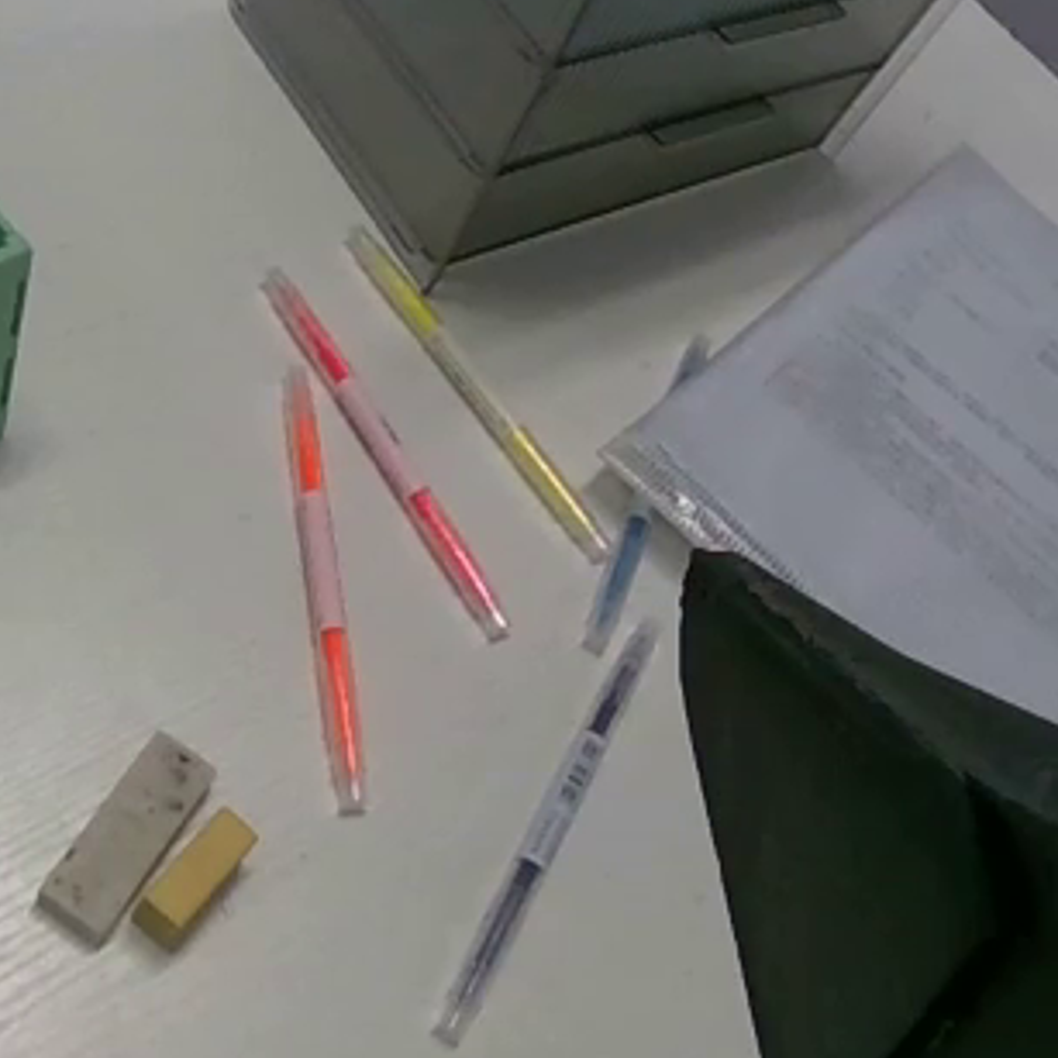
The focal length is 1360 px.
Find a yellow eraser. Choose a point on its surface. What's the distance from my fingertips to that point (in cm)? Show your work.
Where the fingertips would meet: at (301, 579), depth ≈ 14.9 cm
Yellow eraser: at (187, 887), depth ≈ 34.3 cm
Ahead = object depth - fingertip depth = 34.3 - 14.9 = 19.4 cm
Right of the fingertips ≈ -3.6 cm
Down from the fingertips ≈ 10.0 cm
Distance = √(ahead² + right² + down²) = √(19.4² + (-3.6)² + 10.0²) = 22.1 cm
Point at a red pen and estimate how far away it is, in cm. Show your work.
Position in the image: (294, 311)
Edge pixels: (273, 275), (503, 635)
Size in pixels = √((503 - 273)² + (635 - 275)²) = 427 px
True size ≈ 15.4 cm
Distance from the camera = focal length · true size / size in pixels = 1360 · 15.4 / 427 = 49.0 cm
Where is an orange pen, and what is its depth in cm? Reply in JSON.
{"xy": [311, 501], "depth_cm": 43.8}
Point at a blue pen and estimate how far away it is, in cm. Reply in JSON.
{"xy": [577, 773], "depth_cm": 41.5}
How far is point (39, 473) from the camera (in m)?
0.420
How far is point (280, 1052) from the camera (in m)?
0.346
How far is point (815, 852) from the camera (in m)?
0.106
